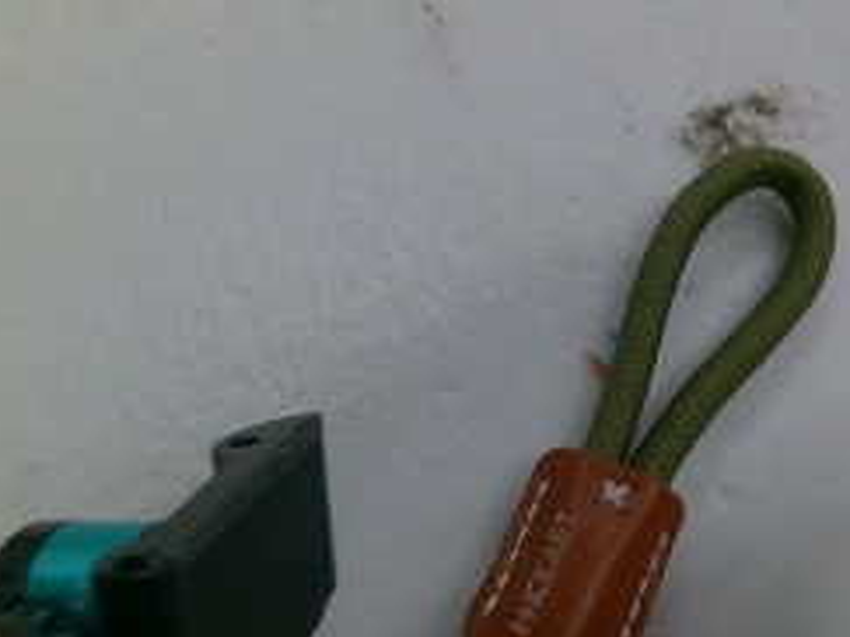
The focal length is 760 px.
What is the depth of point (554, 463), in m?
0.115
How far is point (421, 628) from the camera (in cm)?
11.7
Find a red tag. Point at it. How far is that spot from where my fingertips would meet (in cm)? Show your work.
Where the fingertips would meet: at (614, 462), depth ≈ 11.2 cm
Red tag: at (557, 614), depth ≈ 10.8 cm
Forward = object depth − fingertip depth = 10.8 − 11.2 = -0.4 cm
Right of the fingertips ≈ -0.8 cm
Down from the fingertips ≈ 2.1 cm
Total distance = √(forward² + right² + down²) = √((-0.4)² + (-0.8)² + 2.1²) = 2.3 cm
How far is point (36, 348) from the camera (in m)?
0.123
